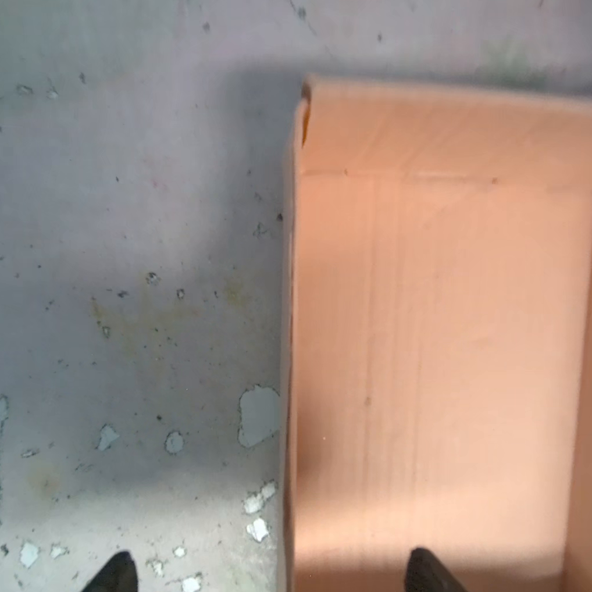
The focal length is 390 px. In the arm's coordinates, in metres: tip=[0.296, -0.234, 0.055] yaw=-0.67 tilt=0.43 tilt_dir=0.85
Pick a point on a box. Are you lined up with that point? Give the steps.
Box: pixel (564, 274)
Spot straight below the gripper: (261, 493)
Gap right in the image ≈ 0.102 m
Gap up in the image ≈ 0.071 m
Image right, in the arm's axes = (cos(yaw), sin(yaw)) = (cos(-0.67), sin(-0.67)) = (0.784, -0.621)
Image up, in the arm's axes = (-sin(yaw), cos(yaw)) = (0.621, 0.784)
Move = gap right * image right + gap up * image up = 0.102 * (0.784, -0.621) + 0.071 * (0.621, 0.784) = (0.124, -0.008) m
New position = tip + move = (0.296, -0.234) + (0.124, -0.008) = (0.420, -0.242) m
Length of the move = sqrt(0.124^2 + (-0.008)^2) = 0.124 m
Lined up (within 0.02 m)? 0.124 >= 0.02, so no
